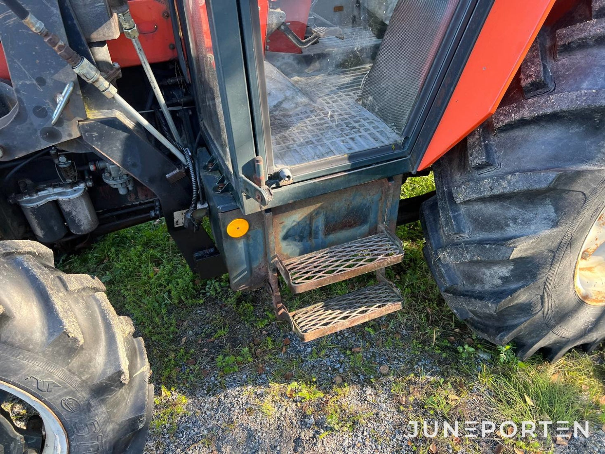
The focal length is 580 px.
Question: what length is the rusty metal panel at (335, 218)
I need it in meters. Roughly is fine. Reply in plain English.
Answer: Roughly 0.4 metres at its longest.

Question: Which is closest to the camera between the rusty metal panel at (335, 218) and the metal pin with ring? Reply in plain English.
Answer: Should be the metal pin with ring.

